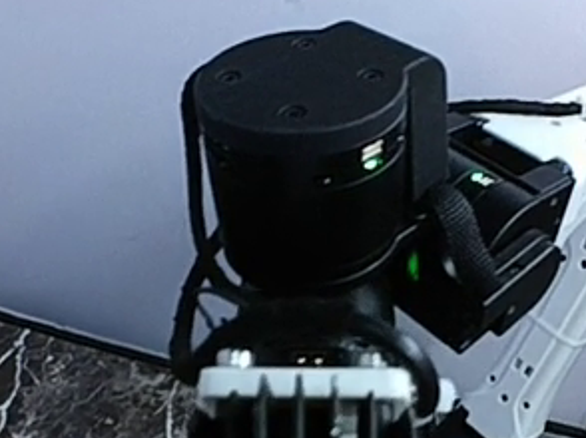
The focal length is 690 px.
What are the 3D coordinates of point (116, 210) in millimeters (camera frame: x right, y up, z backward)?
(-187, 12, -715)

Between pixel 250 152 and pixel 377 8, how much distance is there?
0.484 m

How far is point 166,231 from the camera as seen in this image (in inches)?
28.40

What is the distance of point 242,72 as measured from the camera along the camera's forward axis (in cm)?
18.7

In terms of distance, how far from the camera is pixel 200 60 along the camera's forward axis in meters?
0.643

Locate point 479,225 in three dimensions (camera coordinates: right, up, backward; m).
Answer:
(0.066, -0.002, -0.238)

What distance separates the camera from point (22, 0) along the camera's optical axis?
62.7 cm

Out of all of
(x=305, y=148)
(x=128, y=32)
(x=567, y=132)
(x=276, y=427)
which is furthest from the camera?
(x=128, y=32)

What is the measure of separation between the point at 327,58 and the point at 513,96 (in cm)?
49.0

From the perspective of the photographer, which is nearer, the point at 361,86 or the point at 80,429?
the point at 361,86

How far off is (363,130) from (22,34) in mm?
581

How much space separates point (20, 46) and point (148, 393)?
1.237ft

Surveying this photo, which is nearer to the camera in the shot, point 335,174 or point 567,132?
point 335,174

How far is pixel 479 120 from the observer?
0.296 meters

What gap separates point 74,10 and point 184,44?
0.377ft

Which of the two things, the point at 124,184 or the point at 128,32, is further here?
the point at 124,184

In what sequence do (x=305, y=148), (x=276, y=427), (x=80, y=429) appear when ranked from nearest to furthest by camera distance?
(x=276, y=427)
(x=305, y=148)
(x=80, y=429)

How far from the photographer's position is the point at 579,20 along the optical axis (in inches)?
23.38

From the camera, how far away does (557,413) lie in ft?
2.587

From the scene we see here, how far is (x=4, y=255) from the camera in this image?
29.48 inches

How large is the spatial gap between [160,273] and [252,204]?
584mm

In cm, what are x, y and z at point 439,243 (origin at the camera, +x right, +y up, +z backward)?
(4.8, -0.8, -22.4)

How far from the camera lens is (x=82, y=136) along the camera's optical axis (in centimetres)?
68.4
